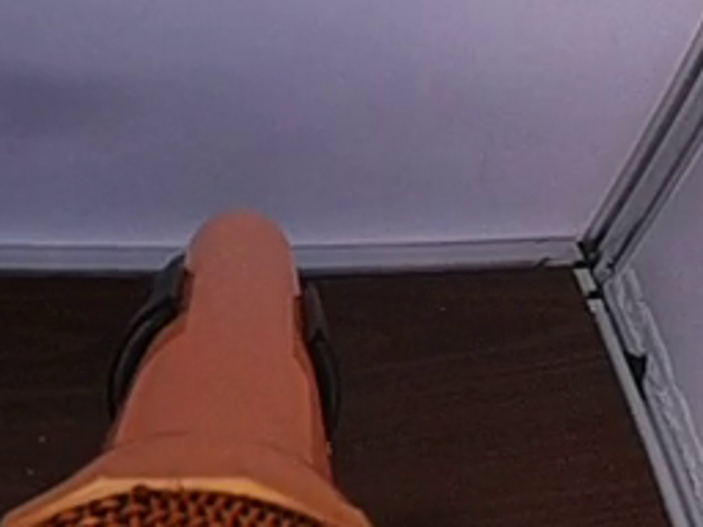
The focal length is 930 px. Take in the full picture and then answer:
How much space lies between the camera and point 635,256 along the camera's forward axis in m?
0.736

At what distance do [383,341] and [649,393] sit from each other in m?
0.227

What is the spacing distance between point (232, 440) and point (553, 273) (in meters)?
0.624

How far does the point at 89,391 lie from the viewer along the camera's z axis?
54.3cm

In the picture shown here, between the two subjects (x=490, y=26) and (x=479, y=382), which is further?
(x=479, y=382)

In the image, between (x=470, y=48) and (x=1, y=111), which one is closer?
(x=1, y=111)

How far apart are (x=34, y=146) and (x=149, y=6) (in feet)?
0.412

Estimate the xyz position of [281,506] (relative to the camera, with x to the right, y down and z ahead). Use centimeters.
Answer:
(-0.6, 2.2, 8.4)

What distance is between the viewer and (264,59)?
1.733 ft

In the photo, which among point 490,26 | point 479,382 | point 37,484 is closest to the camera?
point 37,484

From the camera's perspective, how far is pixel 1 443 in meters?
0.507

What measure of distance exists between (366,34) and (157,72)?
0.406 ft

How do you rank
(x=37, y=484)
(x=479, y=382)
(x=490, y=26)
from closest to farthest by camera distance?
(x=37, y=484), (x=490, y=26), (x=479, y=382)

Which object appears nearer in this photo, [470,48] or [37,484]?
[37,484]

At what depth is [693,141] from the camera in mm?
647

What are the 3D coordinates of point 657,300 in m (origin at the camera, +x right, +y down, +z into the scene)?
(0.241, 0.034, 0.712)

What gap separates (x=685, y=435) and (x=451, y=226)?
0.788ft

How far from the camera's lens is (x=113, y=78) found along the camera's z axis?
1.687 feet

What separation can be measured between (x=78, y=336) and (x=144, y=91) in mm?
159

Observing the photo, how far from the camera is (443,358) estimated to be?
62.6 centimetres

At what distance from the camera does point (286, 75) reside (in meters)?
0.541

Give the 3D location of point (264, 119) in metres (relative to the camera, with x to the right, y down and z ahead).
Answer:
(-0.053, -0.089, 0.567)

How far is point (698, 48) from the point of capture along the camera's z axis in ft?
1.971
